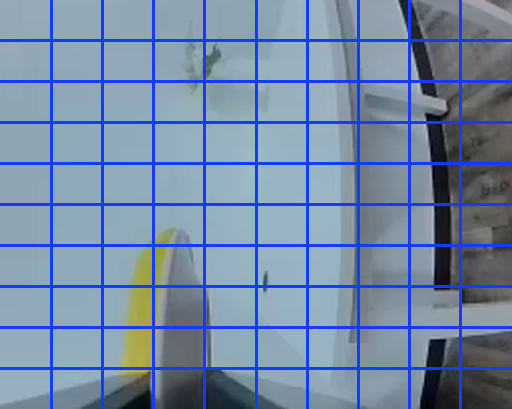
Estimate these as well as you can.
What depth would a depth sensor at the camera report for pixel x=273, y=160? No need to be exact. 95 centimeters
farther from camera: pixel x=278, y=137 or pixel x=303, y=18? pixel x=278, y=137
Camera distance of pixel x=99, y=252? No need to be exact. 97 centimeters
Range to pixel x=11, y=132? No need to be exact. 99 centimeters
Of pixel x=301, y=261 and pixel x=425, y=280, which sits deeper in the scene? pixel x=425, y=280
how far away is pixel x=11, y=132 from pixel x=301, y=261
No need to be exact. 124 centimeters
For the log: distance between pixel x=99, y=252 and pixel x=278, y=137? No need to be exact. 73 centimeters
